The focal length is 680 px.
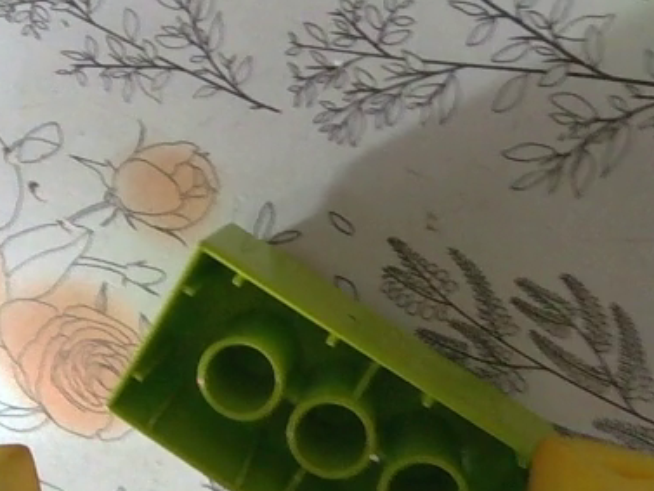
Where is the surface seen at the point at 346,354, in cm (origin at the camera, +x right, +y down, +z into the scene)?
(0.3, 1.8, 11.4)

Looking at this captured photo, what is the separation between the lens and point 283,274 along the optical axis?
0.107m

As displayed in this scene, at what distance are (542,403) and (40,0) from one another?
0.369ft

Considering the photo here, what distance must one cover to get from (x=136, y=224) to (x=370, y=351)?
50 millimetres

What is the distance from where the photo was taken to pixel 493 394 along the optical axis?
11.6 cm

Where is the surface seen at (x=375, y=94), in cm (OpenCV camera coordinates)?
(0.8, -2.5, 11.3)

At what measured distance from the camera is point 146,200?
0.120 metres

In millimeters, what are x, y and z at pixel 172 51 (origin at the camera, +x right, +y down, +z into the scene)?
(-27, -34, 115)

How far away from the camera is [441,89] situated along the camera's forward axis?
0.366 ft

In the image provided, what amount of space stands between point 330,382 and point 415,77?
0.167ft

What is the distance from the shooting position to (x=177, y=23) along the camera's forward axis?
4.48 inches

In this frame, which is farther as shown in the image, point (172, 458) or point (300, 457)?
point (172, 458)

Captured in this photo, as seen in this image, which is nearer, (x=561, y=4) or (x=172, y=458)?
(x=561, y=4)

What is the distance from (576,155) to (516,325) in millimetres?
30

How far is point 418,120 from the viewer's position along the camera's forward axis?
0.370ft

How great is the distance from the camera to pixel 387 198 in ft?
0.380

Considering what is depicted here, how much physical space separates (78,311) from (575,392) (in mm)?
90

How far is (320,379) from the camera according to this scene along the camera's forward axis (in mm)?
108

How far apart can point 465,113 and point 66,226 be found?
7.4 centimetres

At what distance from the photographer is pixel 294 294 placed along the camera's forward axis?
0.101 m
